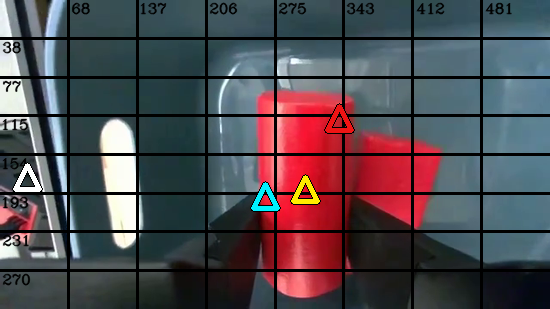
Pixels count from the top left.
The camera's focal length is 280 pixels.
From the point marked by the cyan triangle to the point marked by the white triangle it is 42 in.
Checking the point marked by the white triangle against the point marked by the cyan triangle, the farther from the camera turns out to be the point marked by the white triangle.
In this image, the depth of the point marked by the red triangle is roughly 3 in.
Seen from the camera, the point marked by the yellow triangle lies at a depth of 3 in.
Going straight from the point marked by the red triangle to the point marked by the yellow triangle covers 1 in.
